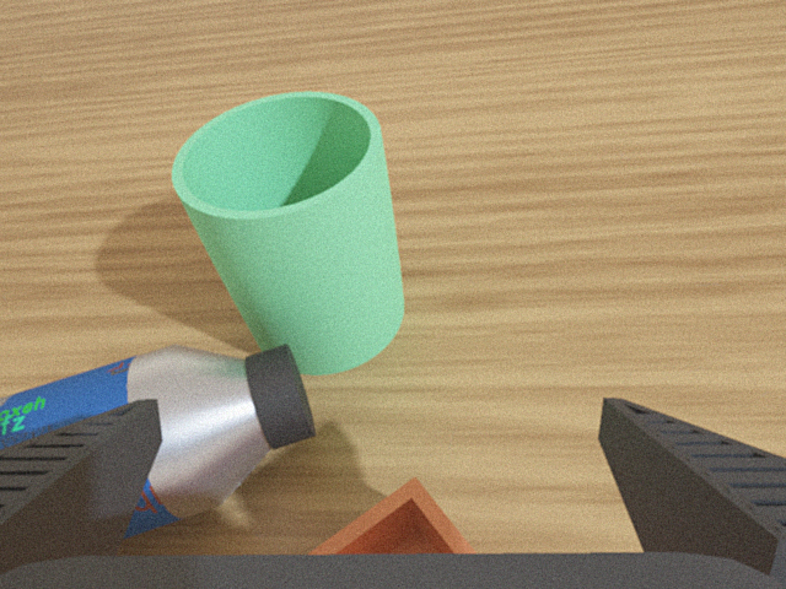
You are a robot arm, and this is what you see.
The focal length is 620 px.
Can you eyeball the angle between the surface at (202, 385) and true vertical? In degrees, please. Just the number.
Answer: 58
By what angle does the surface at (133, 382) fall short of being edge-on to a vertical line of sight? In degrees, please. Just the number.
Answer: 86
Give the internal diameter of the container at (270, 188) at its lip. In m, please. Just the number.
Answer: 0.059
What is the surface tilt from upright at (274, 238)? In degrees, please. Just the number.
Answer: 1
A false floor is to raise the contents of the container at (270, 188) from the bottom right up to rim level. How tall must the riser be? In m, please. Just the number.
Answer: 0.072
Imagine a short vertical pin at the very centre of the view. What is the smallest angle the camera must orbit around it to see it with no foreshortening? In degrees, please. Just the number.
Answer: 47
